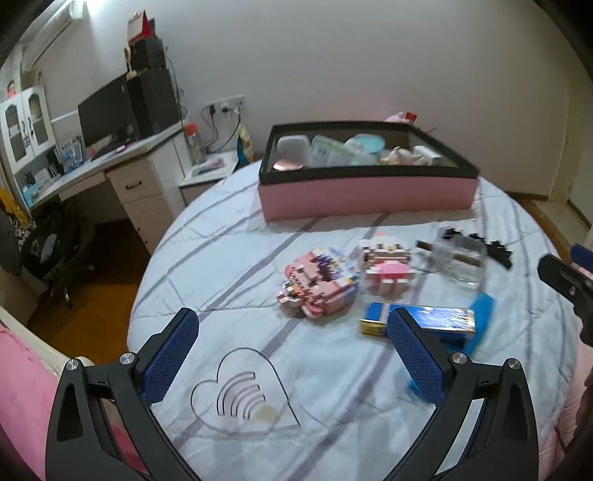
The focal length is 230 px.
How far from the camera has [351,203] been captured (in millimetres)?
237

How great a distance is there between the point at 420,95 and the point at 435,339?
158.1cm

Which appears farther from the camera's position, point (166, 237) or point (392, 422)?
point (166, 237)

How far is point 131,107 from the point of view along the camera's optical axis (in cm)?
77.9

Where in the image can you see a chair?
[48, 248]

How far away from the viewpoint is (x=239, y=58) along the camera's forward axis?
0.93m

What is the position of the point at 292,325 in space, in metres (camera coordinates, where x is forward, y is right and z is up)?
(0.152, 0.001, -0.057)

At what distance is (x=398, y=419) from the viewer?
9.1 centimetres

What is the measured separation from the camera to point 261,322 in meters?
0.15

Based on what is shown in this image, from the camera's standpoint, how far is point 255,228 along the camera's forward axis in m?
0.24

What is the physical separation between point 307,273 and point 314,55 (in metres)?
1.32

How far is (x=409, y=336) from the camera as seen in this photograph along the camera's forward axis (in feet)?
0.27

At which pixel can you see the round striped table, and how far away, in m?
[334, 407], 0.105 m

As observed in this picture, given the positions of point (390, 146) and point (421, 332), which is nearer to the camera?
point (421, 332)

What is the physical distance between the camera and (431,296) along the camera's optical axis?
155mm

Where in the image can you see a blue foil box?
[419,320]

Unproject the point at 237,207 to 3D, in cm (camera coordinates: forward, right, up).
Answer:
(27.8, -6.7, 4.6)

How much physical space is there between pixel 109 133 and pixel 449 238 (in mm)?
1678

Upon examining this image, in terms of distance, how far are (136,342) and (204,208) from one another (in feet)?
0.62

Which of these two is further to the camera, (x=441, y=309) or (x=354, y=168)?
(x=354, y=168)
